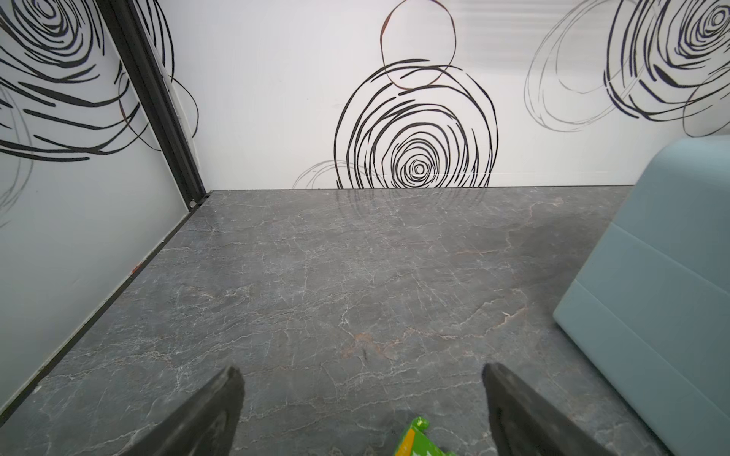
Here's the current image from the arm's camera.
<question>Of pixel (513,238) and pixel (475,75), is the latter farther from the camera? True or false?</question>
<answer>True.</answer>
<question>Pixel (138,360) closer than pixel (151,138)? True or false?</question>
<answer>True.</answer>
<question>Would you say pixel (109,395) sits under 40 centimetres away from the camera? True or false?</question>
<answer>True.</answer>
